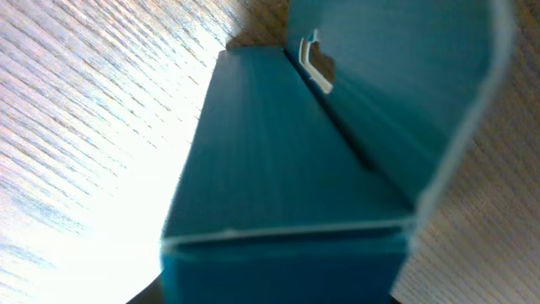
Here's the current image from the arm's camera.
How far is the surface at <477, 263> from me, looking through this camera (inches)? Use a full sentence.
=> The camera is separated from the surface at <477, 263> by 5.0 in.
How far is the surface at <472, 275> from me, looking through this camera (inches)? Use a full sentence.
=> The camera is separated from the surface at <472, 275> by 5.2 in.
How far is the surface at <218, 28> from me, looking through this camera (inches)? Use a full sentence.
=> The camera is separated from the surface at <218, 28> by 3.4 in.
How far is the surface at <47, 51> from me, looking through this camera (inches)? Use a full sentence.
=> The camera is separated from the surface at <47, 51> by 3.6 in.
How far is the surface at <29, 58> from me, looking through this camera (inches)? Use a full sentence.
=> The camera is separated from the surface at <29, 58> by 3.7 in.
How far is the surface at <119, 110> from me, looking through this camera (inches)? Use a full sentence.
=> The camera is separated from the surface at <119, 110> by 4.0 in.
